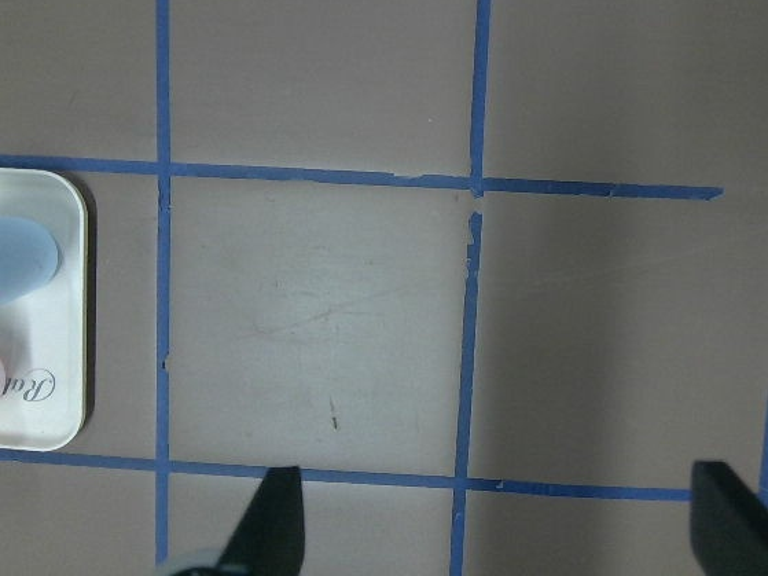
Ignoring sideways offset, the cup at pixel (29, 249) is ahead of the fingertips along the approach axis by 304 millimetres.
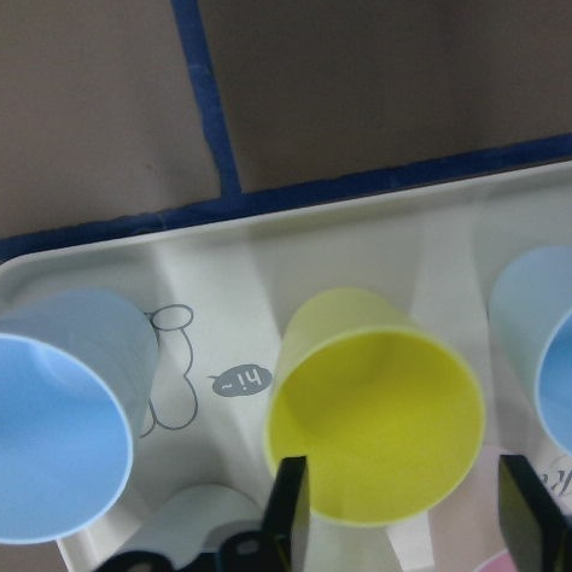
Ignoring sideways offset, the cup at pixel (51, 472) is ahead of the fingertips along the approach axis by 43 millimetres.
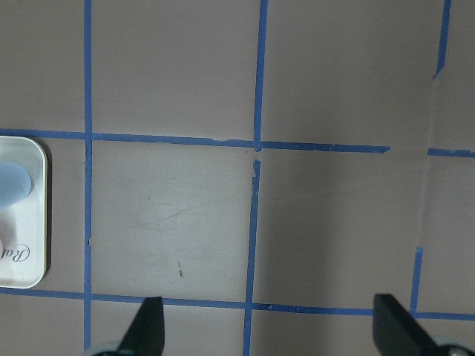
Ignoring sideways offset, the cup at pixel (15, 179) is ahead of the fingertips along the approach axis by 304 millimetres.
